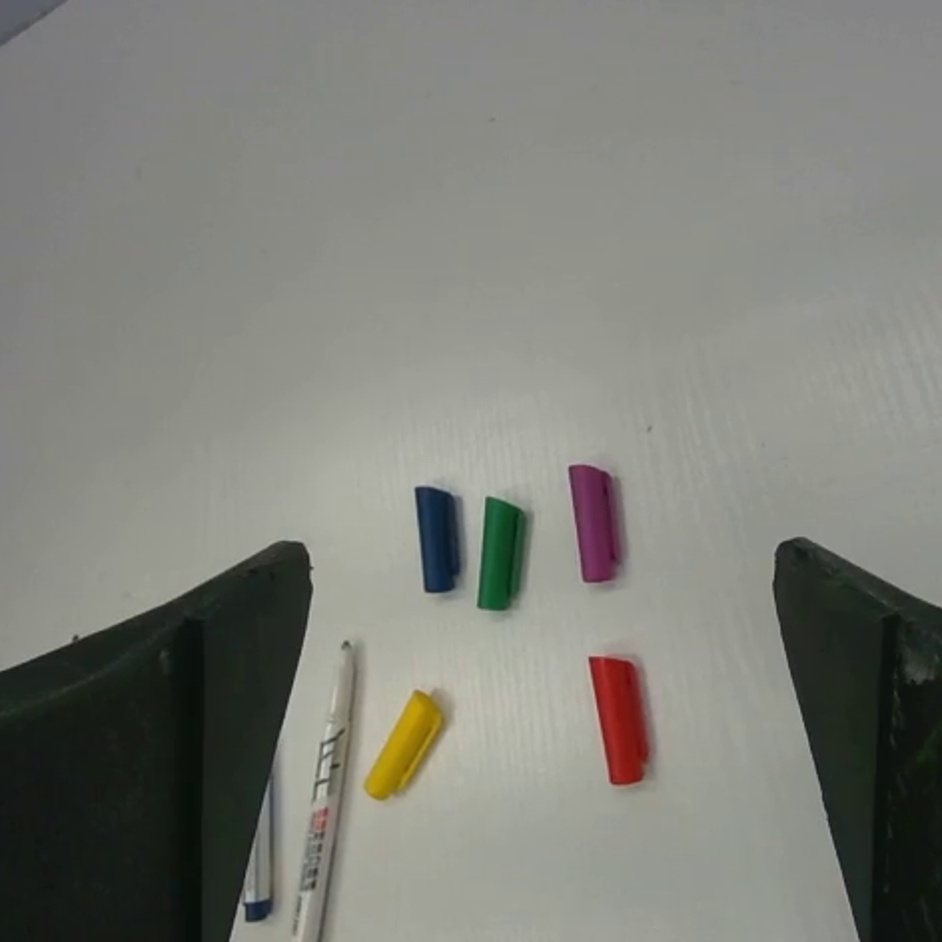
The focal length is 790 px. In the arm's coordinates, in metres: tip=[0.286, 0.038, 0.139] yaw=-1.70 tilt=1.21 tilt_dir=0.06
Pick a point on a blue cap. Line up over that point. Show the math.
Blue cap: at (438, 507)
Spot straight below the gripper: (713, 612)
Offset right in the image ≈ -0.102 m
Offset up in the image ≈ 0.043 m
Image right, in the arm's axes = (cos(yaw), sin(yaw)) = (cos(-1.70), sin(-1.70)) = (-0.129, -0.992)
Image up, in the arm's axes = (-sin(yaw), cos(yaw)) = (0.992, -0.129)
Move = offset right * image right + offset up * image up = -0.102 * (-0.129, -0.992) + 0.043 * (0.992, -0.129) = (0.056, 0.096) m
Goal = tip + move = (0.286, 0.038) + (0.056, 0.096) = (0.342, 0.134) m
Distance to move = sqrt(0.056^2 + 0.096^2) = 0.111 m
Lined up already (within 0.02 m)? 0.111 >= 0.02, so no
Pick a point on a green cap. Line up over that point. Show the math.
Green cap: at (503, 521)
Spot straight below the gripper: (713, 612)
Offset right in the image ≈ -0.072 m
Offset up in the image ≈ 0.035 m
Image right, in the arm's axes = (cos(yaw), sin(yaw)) = (cos(-1.70), sin(-1.70)) = (-0.129, -0.992)
Image up, in the arm's axes = (-sin(yaw), cos(yaw)) = (0.992, -0.129)
Move = offset right * image right + offset up * image up = -0.072 * (-0.129, -0.992) + 0.035 * (0.992, -0.129) = (0.044, 0.067) m
Goal = tip + move = (0.286, 0.038) + (0.044, 0.067) = (0.330, 0.105) m
Distance to move = sqrt(0.044^2 + 0.067^2) = 0.080 m
Lined up already (within 0.02 m)? 0.080 >= 0.02, so no
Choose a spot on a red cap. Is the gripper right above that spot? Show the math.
Red cap: at (615, 677)
Spot straight below the gripper: (713, 612)
Offset right in the image ≈ -0.032 m
Offset up in the image ≈ -0.021 m
Image right, in the arm's axes = (cos(yaw), sin(yaw)) = (cos(-1.70), sin(-1.70)) = (-0.129, -0.992)
Image up, in the arm's axes = (-sin(yaw), cos(yaw)) = (0.992, -0.129)
Move = offset right * image right + offset up * image up = -0.032 * (-0.129, -0.992) + (-0.021) * (0.992, -0.129) = (-0.017, 0.034) m
Goal = tip + move = (0.286, 0.038) + (-0.017, 0.034) = (0.269, 0.072) m
Distance to move = sqrt((-0.017)^2 + 0.034^2) = 0.038 m
Lined up (within 0.02 m)? 0.038 >= 0.02, so no
